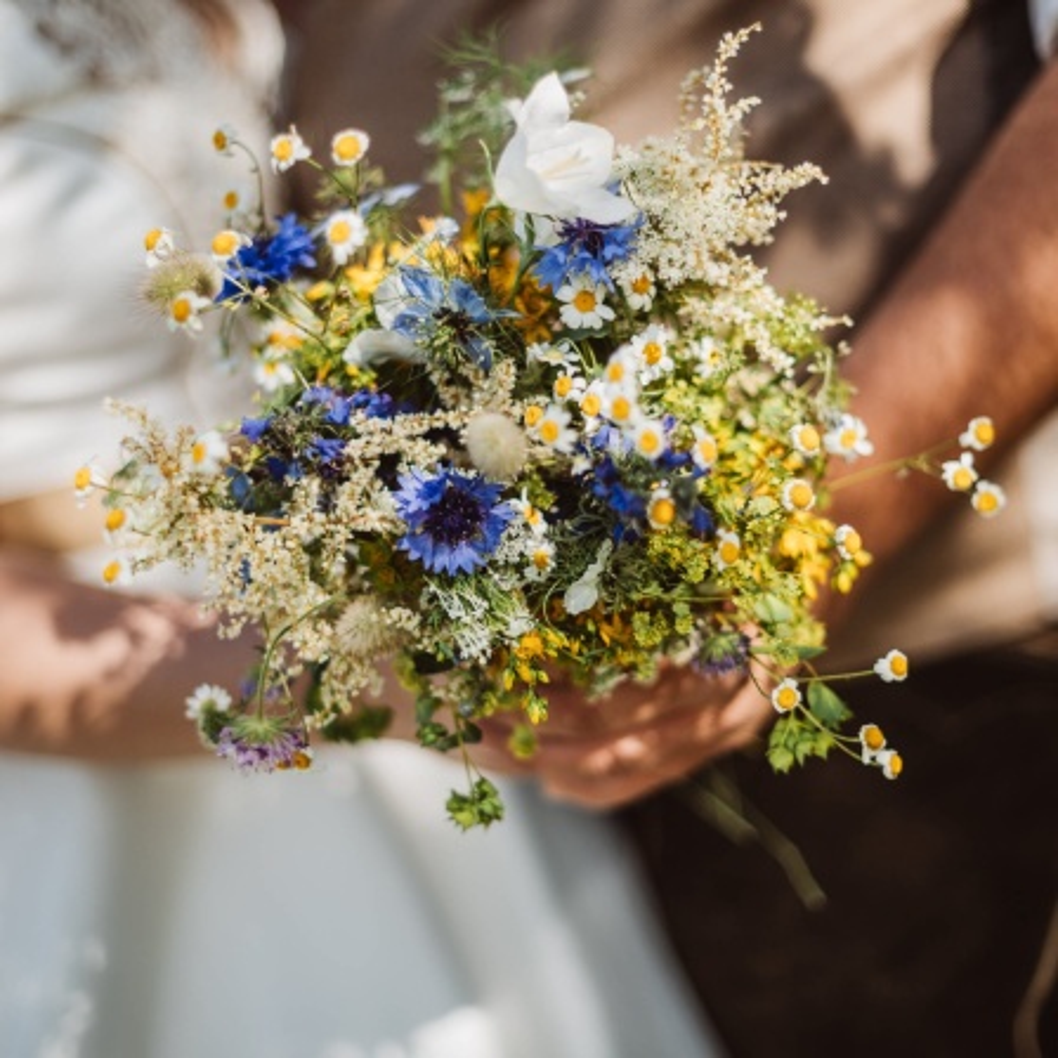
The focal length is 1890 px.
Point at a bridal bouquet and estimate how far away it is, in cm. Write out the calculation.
Location: (511, 438)
Endpoints: (86, 487), (985, 423)
Apparent span = sqrt((985 - 86)^2 + (487 - 423)^2) = 901 px
Real span ≈ 33.4 cm
Depth = focal length * real span / apparent span = 1890 * 33.4 / 901 = 70.1 cm
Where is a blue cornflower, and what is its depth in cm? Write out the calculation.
Location: (452, 520)
Endpoints: (395, 494), (499, 541)
Apparent span = sqrt((499 - 395)^2 + (541 - 494)^2) = 114 px
Real span ≈ 4.0 cm
Depth = focal length * real span / apparent span = 1890 * 4.0 / 114 = 66.3 cm
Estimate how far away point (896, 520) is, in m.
0.945
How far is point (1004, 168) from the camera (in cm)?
91.6
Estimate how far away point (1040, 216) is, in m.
0.902
